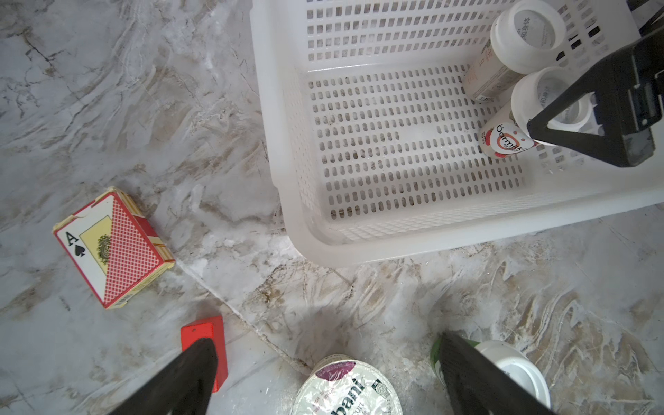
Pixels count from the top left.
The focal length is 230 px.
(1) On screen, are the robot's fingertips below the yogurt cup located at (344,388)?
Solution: Nope.
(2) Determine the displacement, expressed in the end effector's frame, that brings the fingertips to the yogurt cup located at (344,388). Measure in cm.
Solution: Go 1.3 cm to the right, 11.6 cm down and 4.7 cm forward.
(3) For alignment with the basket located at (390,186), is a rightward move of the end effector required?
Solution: yep
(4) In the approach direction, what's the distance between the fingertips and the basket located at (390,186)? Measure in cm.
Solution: About 19.5 cm, forward only.
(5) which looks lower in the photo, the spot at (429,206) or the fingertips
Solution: In the photo, the fingertips appear lower than the spot at (429,206).
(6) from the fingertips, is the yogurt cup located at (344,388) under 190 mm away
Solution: yep
